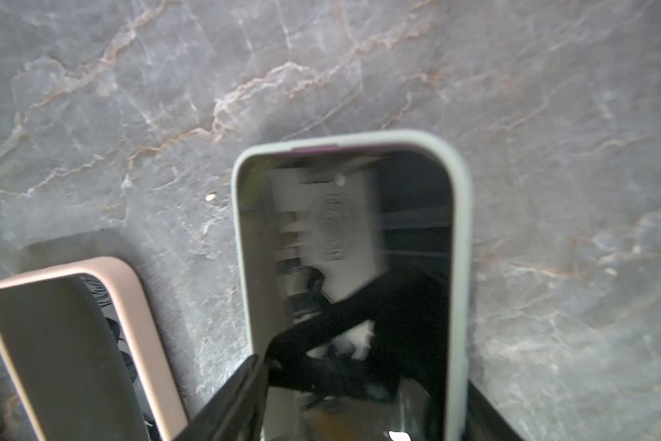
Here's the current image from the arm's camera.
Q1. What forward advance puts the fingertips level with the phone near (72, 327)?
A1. Approx. 1.9 centimeters

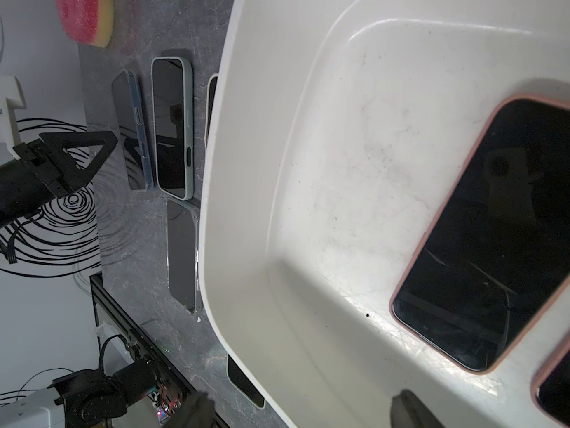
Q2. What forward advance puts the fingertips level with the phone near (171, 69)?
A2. Approx. 30.5 centimeters

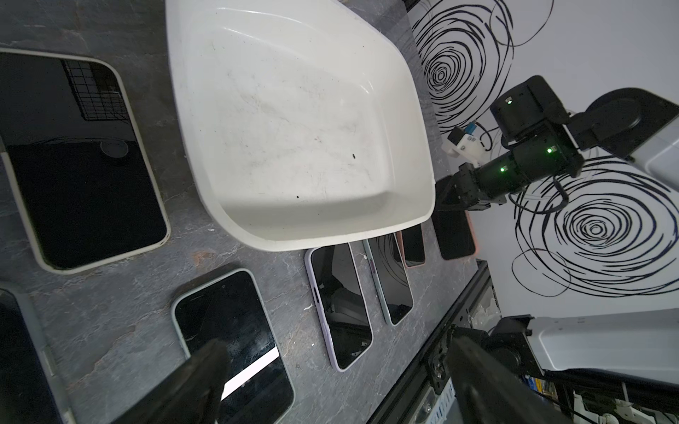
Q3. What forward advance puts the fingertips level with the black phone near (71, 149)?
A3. Approx. 11.5 centimeters

